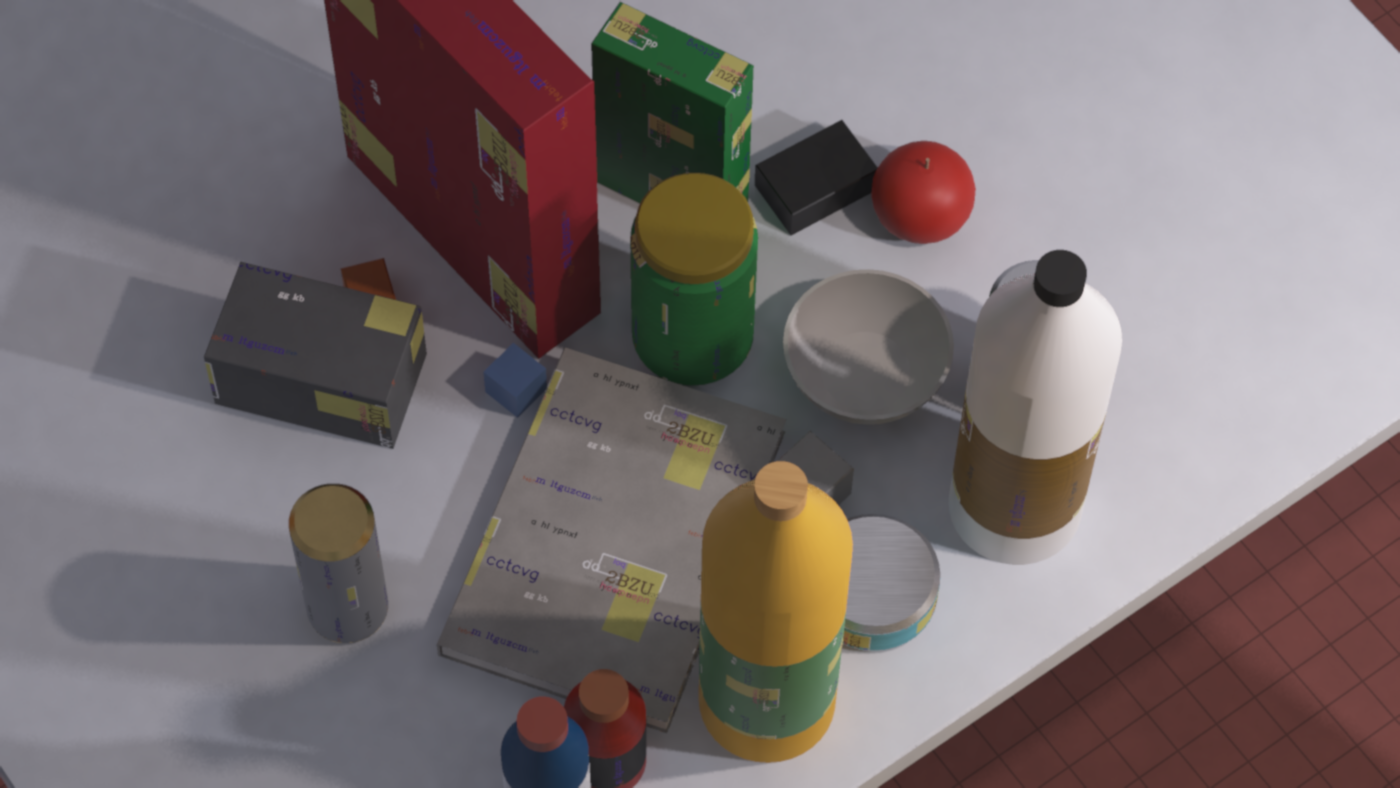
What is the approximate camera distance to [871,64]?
8.293ft

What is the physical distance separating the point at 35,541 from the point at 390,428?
0.243 metres

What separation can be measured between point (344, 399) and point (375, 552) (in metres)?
0.141

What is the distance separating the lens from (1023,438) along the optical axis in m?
2.191

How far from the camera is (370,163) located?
245.3 centimetres

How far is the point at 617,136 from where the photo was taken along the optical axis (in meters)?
2.411

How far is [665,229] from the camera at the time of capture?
2289mm

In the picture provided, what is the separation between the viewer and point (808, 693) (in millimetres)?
2199

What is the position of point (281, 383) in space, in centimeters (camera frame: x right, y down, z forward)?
(-27.2, -0.7, 234.2)

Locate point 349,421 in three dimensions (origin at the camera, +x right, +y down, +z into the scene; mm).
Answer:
(-230, 18, 2365)

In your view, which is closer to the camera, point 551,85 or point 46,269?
point 551,85

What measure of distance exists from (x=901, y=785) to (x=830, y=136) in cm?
81.1

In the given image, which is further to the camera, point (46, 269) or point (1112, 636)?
point (1112, 636)

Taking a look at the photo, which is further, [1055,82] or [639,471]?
[1055,82]

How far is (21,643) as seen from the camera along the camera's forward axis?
2318 millimetres

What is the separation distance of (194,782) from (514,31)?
517 millimetres

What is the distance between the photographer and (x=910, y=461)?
7.822 feet
